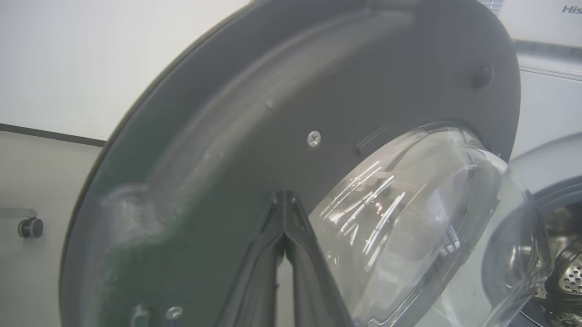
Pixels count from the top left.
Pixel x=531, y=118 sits 27.9 centimetres from the camera.
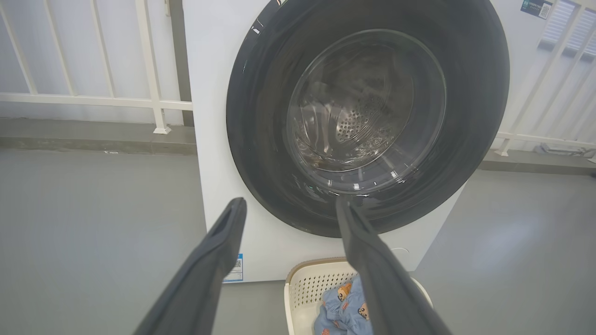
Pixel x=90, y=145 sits 103.0 centimetres from the camera.
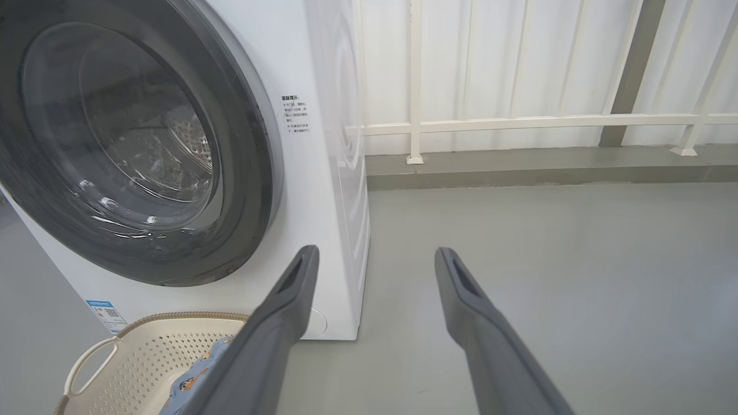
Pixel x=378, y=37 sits 105.2 centimetres from the camera.
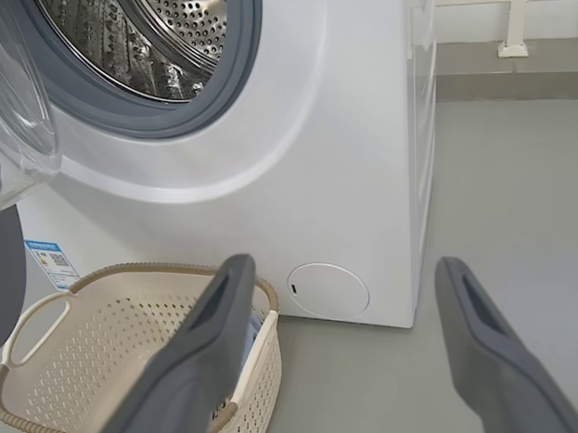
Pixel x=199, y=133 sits 50.1 centimetres from the camera.
